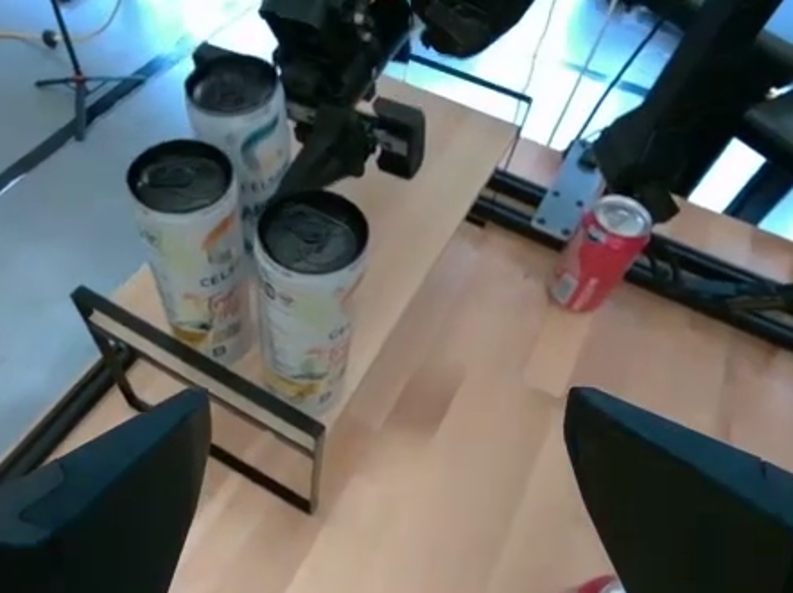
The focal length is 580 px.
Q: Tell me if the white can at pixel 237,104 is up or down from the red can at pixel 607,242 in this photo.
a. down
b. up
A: b. up
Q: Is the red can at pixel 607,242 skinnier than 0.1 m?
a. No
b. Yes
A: b. Yes
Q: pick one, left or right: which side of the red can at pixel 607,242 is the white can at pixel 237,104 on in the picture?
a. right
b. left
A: b. left
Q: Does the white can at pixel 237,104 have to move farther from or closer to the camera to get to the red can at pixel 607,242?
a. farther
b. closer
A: a. farther
